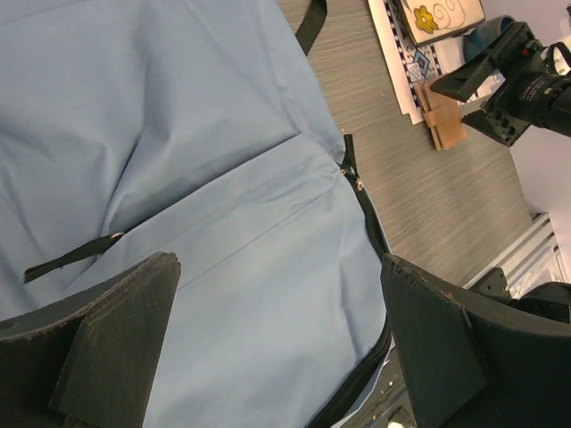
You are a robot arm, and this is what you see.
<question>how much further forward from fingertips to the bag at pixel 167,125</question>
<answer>9.9 cm</answer>
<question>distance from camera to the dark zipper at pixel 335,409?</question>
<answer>30.0 cm</answer>
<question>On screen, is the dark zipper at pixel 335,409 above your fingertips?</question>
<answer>no</answer>
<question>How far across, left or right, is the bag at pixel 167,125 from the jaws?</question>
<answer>6.9 cm to the left</answer>
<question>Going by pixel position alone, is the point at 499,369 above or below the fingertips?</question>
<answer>below</answer>
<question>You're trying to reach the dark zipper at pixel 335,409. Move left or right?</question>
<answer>right</answer>
